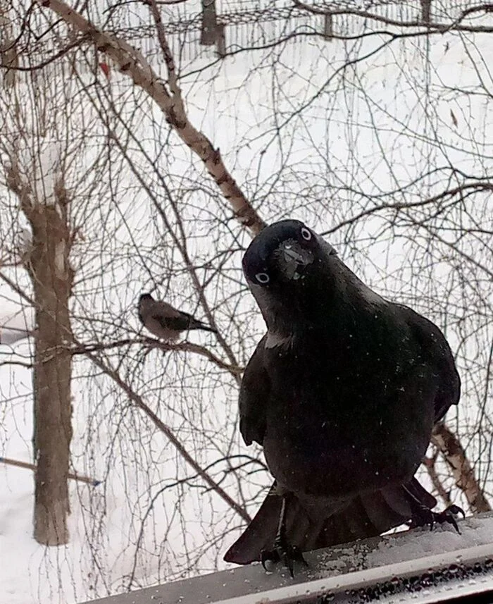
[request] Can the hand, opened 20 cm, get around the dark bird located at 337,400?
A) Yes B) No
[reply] A
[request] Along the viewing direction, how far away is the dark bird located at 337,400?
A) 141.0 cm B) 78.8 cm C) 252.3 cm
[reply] B
